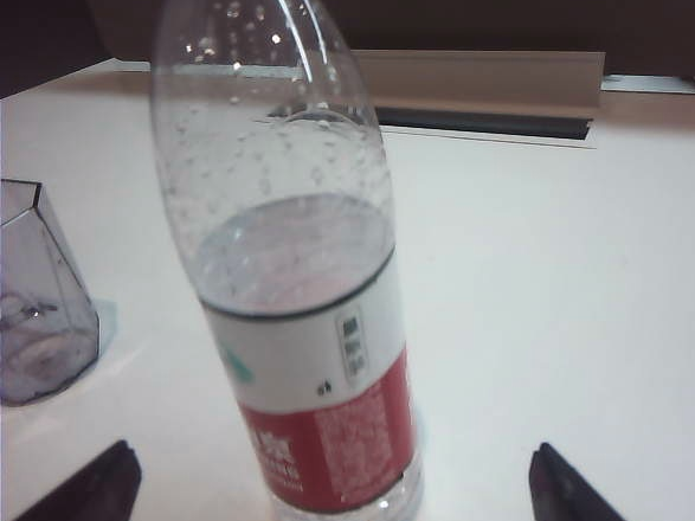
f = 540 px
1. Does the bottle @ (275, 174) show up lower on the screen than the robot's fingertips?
No.
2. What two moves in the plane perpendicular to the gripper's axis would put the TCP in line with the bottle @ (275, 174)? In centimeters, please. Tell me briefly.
Go 1.9 cm to the left and 3.0 cm up.
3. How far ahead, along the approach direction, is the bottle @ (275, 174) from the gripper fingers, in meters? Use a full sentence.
Along the tool axis, the bottle @ (275, 174) sits beyond the tool tip by 0.059 m.
